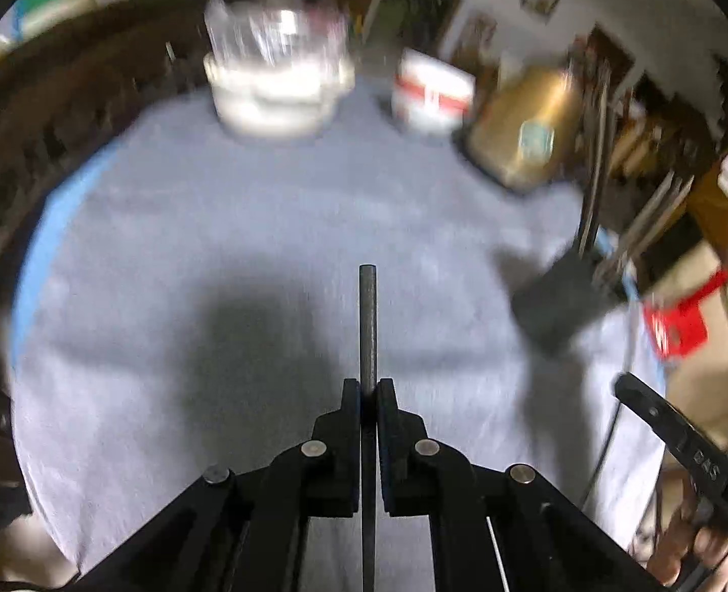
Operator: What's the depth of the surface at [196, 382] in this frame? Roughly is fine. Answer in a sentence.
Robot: It's roughly 0.17m from the lens.
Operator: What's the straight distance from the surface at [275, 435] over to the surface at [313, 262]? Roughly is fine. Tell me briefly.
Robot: Close to 0.14m.
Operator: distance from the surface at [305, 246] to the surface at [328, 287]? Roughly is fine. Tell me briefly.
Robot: roughly 0.04m
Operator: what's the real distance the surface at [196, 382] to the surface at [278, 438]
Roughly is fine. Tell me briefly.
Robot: Approximately 0.06m.
